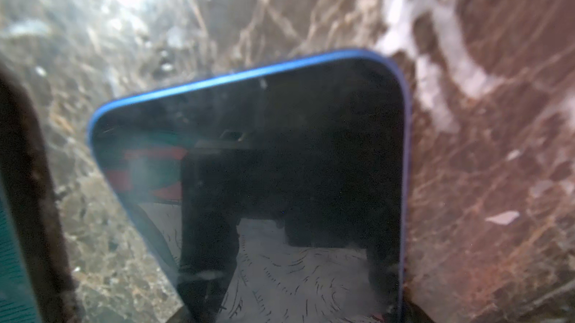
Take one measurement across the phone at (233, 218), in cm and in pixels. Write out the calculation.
Physical span: about 7.9 cm
Edge pixels: (131, 218), (403, 218)
Span in pixels = 403 - 131 = 272 px
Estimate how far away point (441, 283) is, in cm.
8.7
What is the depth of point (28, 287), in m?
0.08
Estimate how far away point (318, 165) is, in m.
0.06
